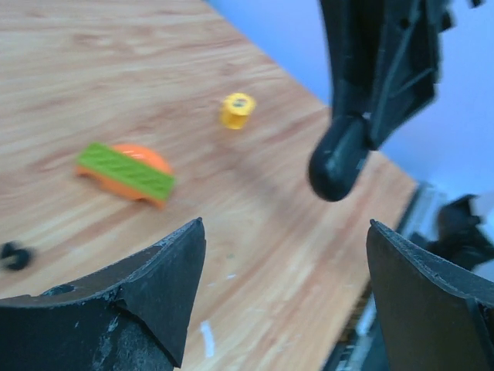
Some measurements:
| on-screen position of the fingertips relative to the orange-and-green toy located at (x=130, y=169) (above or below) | Below. |
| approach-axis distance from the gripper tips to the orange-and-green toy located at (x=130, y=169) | 16.3 centimetres. |
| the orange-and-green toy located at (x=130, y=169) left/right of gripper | Left. |
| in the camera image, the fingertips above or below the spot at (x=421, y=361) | Above. |
